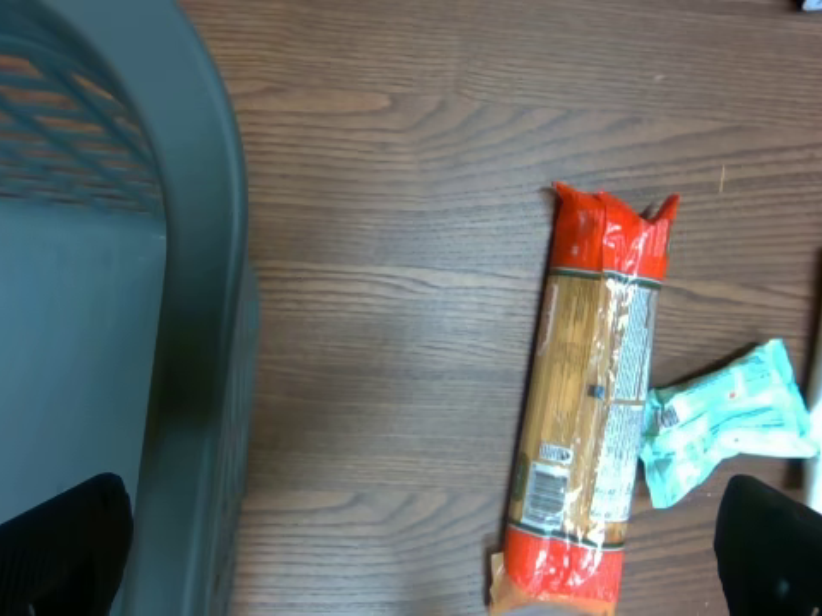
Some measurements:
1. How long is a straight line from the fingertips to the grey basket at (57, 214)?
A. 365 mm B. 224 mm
A. 365 mm
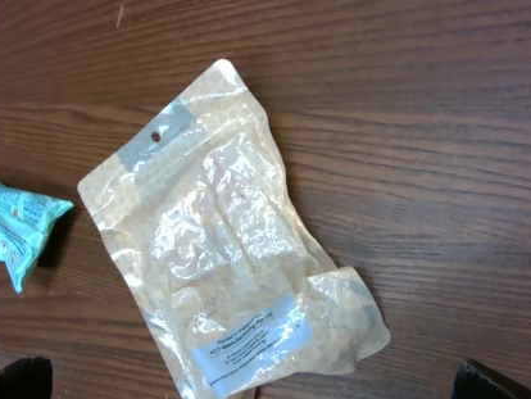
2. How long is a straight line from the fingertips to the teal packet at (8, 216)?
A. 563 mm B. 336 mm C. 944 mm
B. 336 mm
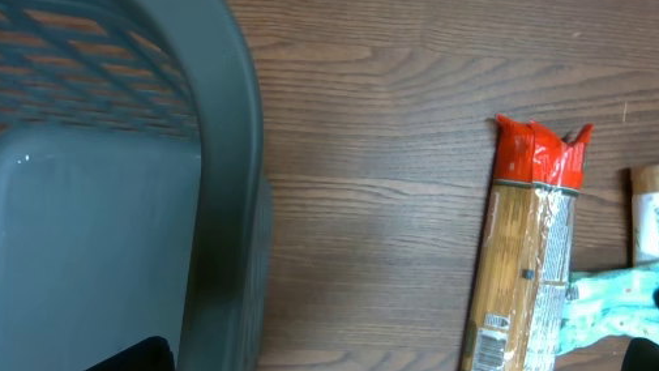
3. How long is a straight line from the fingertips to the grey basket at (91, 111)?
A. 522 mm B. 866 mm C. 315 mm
C. 315 mm
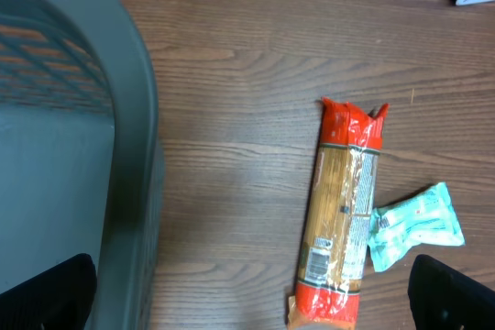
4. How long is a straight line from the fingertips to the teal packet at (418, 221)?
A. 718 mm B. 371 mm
B. 371 mm
